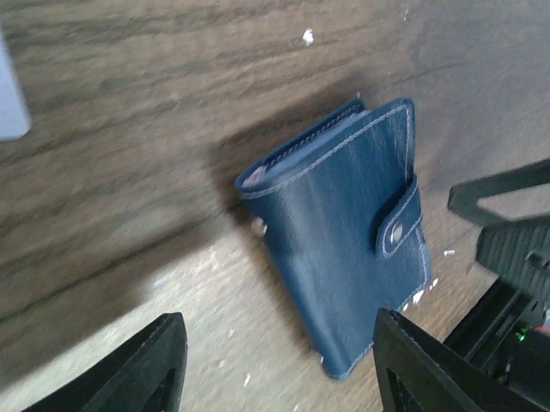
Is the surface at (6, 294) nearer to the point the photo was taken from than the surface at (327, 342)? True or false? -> True.
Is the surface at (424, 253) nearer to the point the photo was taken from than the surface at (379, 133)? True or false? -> False.
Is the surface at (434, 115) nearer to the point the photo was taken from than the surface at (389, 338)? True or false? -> False.
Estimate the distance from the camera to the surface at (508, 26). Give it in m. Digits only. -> 0.218
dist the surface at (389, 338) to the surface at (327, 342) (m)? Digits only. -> 0.065
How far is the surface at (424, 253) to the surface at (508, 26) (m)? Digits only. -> 0.167
